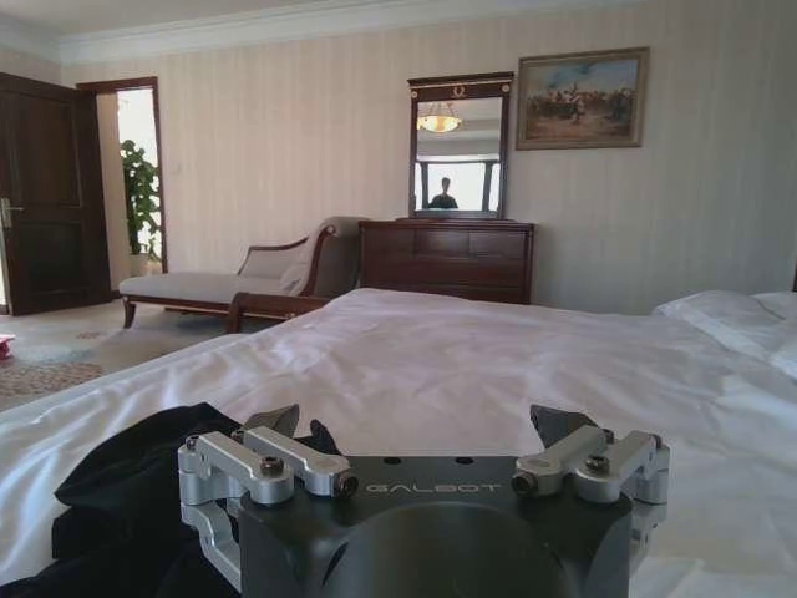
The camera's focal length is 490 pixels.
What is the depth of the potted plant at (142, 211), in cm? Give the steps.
True span ≈ 117.5 cm
Opposite edges: (137, 148), (147, 263)
Apparent span = √((147 − 137)² + (263 − 148)²) = 115 px
Distance from the camera = focal length × true span / apparent span = 490 × 117.5 / 115 = 500.7 cm
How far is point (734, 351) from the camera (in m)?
1.02
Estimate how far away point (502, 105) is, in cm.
336.5
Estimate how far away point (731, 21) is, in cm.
293.0
